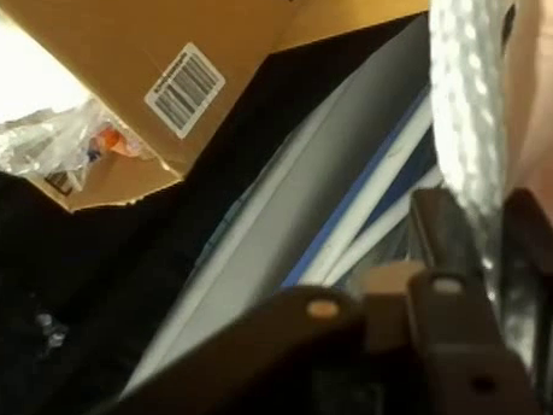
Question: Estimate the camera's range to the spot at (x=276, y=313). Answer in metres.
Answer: Around 0.120m.

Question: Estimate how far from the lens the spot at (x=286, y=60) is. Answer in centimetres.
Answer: Around 124.7cm.

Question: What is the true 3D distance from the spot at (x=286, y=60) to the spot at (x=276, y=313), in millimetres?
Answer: Around 1149mm.

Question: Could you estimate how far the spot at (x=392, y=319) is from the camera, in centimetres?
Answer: Around 12.8cm.

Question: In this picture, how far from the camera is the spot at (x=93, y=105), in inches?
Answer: Around 33.9in.

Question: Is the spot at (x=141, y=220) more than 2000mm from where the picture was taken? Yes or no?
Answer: No.

